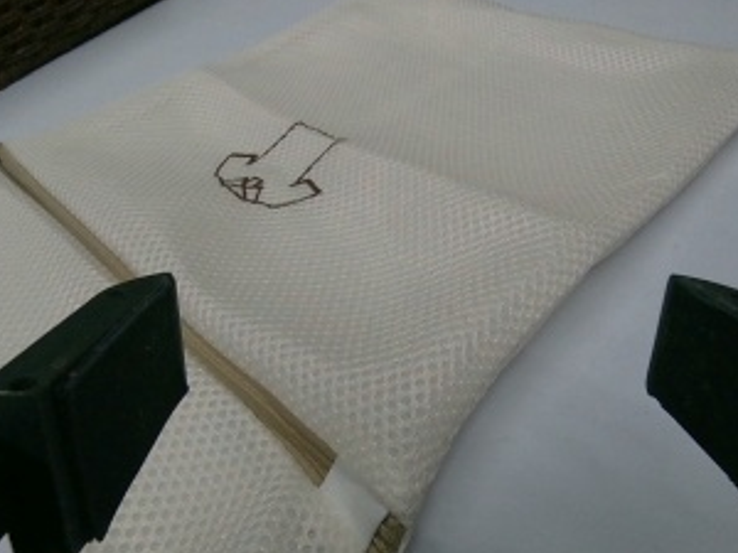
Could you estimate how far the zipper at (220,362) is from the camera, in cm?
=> 17.7
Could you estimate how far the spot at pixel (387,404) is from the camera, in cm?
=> 15.1
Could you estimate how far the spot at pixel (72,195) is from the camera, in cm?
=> 24.3
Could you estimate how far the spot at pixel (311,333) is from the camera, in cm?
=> 17.9
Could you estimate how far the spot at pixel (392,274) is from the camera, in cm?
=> 20.3
